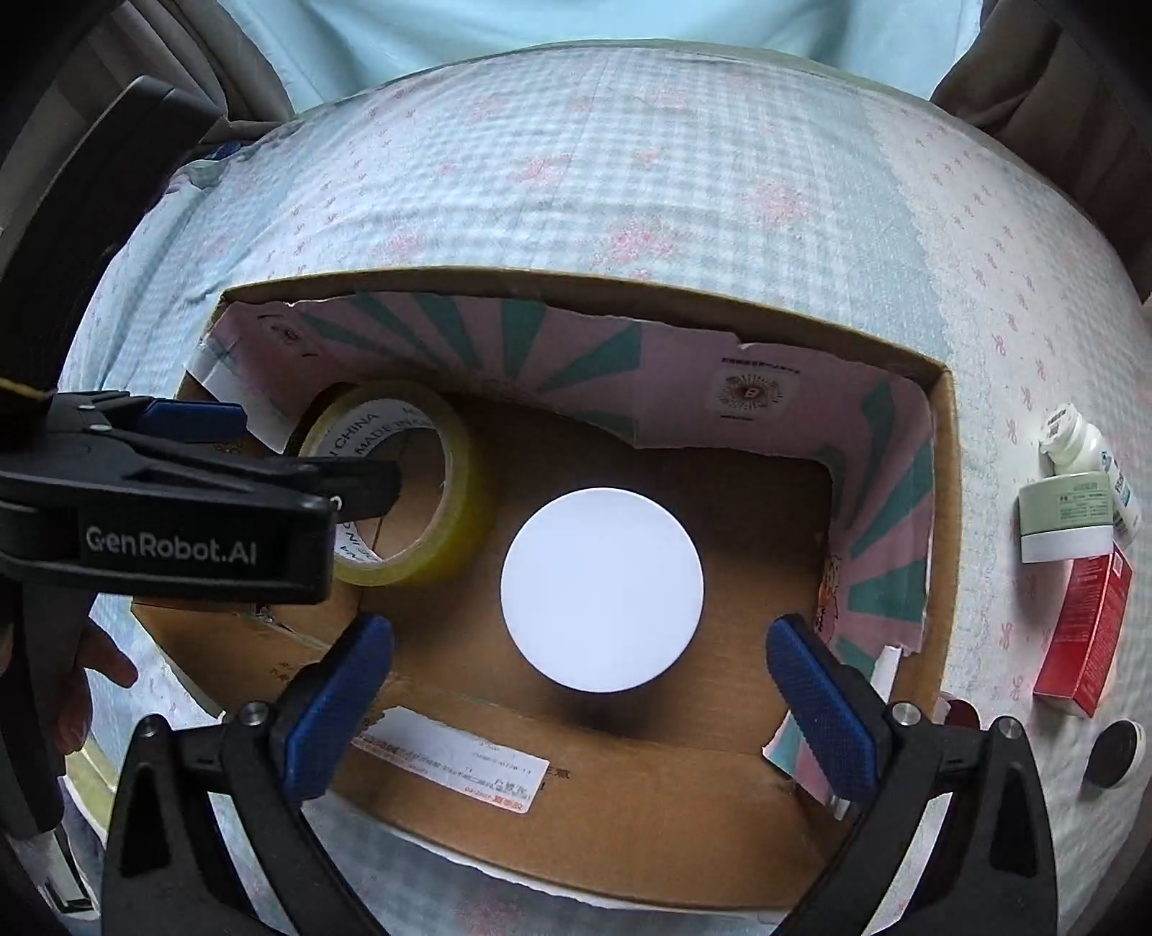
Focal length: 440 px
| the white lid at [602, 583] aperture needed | 6.6 centimetres |
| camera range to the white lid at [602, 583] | 13.9 centimetres |
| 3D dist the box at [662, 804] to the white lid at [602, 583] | 8.0 centimetres |
